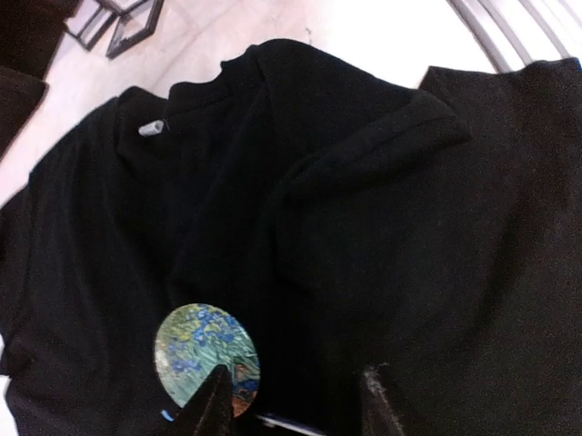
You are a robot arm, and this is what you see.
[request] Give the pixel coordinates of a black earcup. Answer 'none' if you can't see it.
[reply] none
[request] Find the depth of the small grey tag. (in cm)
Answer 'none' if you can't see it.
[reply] About 21.3 centimeters.
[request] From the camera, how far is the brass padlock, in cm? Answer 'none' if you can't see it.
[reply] none
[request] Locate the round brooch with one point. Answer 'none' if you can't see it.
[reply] (207, 354)
